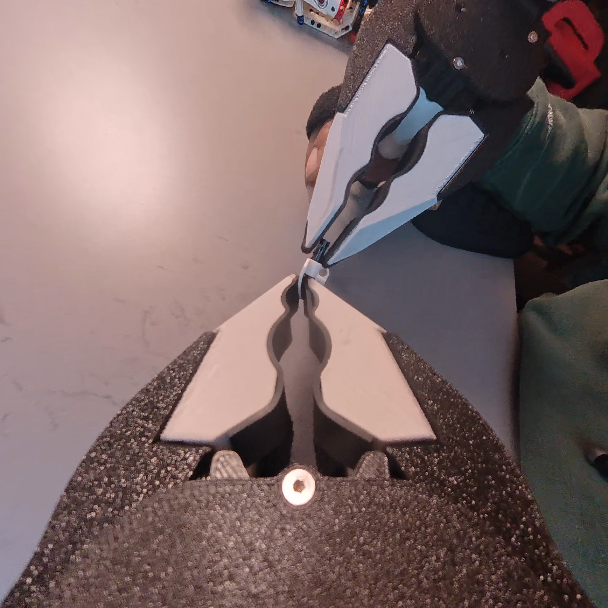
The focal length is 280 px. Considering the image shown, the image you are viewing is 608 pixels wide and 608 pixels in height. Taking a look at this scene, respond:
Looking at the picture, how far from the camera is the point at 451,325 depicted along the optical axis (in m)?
0.241

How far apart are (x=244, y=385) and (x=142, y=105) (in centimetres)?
23.3

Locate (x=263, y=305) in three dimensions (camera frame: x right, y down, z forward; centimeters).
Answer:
(-1.6, 0.0, 11.1)

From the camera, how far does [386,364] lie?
0.275 ft

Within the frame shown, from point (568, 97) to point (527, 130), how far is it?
0.853 metres

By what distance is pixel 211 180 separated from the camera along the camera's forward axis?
8.07 inches

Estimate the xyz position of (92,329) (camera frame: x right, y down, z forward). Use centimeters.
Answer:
(-10.6, 1.3, 14.2)

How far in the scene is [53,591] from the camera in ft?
0.134

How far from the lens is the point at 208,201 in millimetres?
197

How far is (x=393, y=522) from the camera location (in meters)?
0.047

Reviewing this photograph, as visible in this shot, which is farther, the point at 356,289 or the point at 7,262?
the point at 356,289

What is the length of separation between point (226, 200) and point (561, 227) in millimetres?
356

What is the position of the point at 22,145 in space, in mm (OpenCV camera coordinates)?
(-161, -91, 164)

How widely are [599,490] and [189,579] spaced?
25.0cm

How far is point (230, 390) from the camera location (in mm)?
75

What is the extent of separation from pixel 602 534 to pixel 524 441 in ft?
0.197

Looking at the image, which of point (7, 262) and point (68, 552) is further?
point (7, 262)

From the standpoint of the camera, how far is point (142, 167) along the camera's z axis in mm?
188

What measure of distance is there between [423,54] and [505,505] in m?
0.181

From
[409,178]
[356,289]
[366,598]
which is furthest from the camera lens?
[356,289]

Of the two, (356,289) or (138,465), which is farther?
(356,289)

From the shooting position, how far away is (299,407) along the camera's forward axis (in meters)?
0.165

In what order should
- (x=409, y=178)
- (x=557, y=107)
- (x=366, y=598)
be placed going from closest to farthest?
1. (x=366, y=598)
2. (x=409, y=178)
3. (x=557, y=107)
